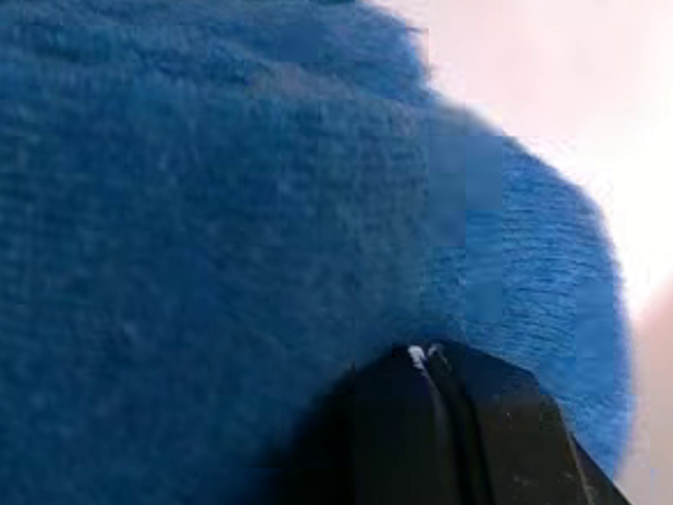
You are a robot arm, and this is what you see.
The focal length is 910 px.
(1) Estimate the camera's range to the folded blue socks at column 81, row 330. In cm, please. Roughly is fine. Answer in JSON.
Solution: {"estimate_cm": 7}
(2) Estimate depth: the point at column 81, row 466. In cm, please. Roughly is fine. Answer in JSON.
Solution: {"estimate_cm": 7}
(3) From the camera's point of view, is the point at column 296, row 139 more than 6 cm away? Answer in JSON.
Solution: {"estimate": true}
